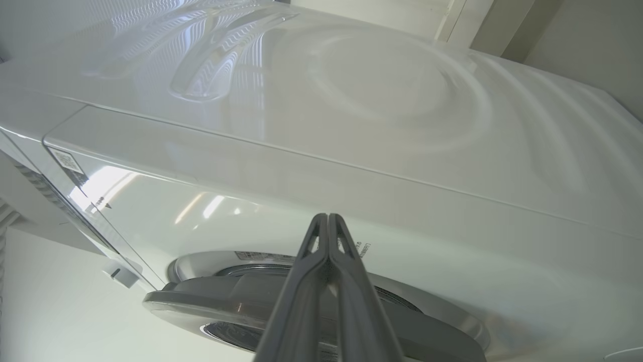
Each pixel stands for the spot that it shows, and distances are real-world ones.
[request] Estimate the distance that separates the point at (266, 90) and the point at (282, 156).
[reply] 8.9 centimetres
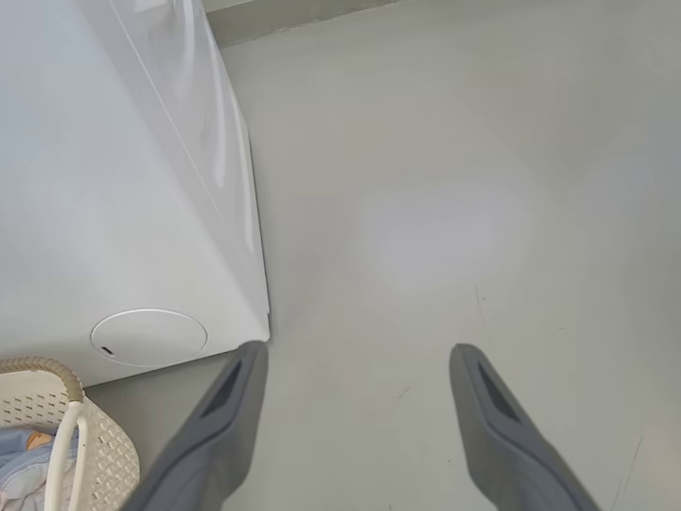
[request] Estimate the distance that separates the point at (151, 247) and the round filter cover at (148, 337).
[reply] 13.3 centimetres
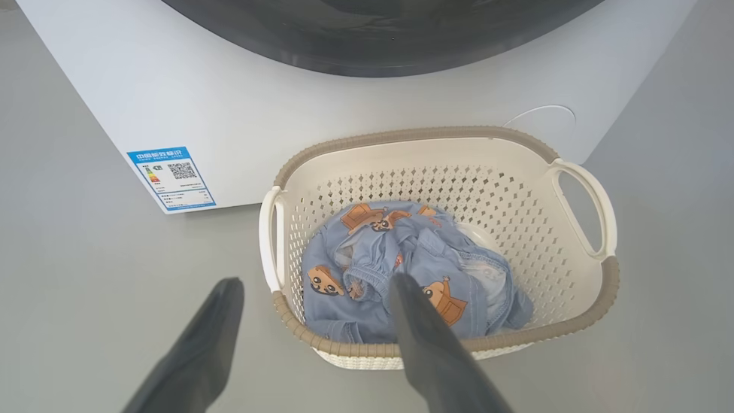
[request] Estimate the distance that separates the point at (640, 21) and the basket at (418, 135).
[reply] 22.2 centimetres
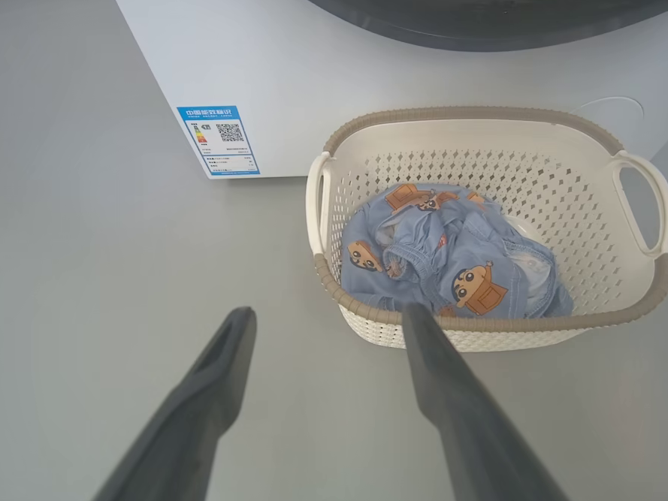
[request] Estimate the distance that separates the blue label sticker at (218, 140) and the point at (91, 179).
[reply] 23.8 centimetres
